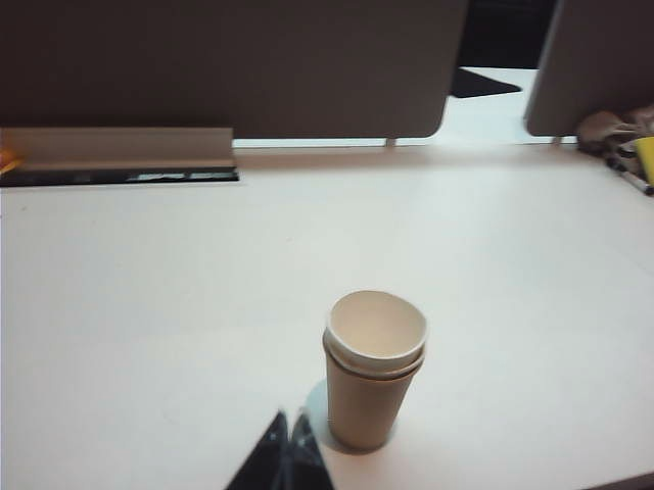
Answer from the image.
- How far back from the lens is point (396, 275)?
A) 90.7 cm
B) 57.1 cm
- B
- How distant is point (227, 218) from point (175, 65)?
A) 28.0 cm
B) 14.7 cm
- A
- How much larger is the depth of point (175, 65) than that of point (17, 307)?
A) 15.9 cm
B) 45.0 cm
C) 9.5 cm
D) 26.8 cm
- D
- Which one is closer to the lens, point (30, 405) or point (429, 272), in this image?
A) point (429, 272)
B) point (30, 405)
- B
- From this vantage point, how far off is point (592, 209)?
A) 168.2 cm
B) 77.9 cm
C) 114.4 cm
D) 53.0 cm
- B
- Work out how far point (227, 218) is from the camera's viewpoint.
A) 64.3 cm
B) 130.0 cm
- A
